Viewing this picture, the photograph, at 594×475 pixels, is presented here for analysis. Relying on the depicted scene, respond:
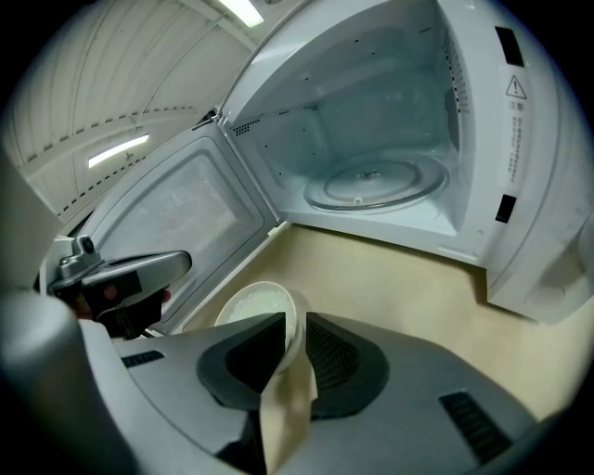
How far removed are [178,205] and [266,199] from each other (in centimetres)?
15.8

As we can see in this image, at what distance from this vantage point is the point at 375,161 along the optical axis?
253mm

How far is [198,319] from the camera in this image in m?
0.223

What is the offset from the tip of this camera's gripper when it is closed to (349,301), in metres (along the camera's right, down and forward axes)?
(0.069, 0.010, 0.036)

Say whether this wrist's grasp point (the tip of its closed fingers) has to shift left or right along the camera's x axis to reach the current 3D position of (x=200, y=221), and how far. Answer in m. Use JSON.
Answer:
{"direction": "left", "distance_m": 0.153}

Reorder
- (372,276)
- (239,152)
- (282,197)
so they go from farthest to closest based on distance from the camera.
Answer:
(282,197), (239,152), (372,276)

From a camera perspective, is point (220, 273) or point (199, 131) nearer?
point (199, 131)

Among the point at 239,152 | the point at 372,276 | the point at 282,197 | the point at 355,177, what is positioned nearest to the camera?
the point at 372,276

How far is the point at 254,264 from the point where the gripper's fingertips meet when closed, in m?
0.177

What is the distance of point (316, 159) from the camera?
0.334 metres

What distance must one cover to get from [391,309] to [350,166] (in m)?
0.305

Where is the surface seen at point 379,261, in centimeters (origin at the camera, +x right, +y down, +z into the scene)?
(10.7, 2.0, 15.9)

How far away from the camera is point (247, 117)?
0.622ft

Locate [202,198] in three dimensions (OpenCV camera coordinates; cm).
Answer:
(-15.3, -7.8, 20.8)

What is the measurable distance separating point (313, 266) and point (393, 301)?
0.113 meters

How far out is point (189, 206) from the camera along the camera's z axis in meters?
0.198

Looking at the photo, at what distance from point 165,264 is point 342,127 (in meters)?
0.440

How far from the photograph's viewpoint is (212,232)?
0.231 meters

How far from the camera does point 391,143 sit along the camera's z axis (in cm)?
24.3

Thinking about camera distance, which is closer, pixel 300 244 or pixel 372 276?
pixel 372 276

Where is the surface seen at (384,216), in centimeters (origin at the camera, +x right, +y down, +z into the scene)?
(10.5, -3.3, 14.4)

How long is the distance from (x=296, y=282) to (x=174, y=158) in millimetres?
264

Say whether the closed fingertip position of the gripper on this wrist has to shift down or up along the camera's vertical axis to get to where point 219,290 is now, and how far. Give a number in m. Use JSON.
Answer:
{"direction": "down", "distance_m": 0.039}

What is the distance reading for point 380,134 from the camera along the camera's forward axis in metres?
0.245

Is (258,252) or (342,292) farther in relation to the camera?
(258,252)

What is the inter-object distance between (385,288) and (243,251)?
243mm

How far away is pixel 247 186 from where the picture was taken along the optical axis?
24.2cm
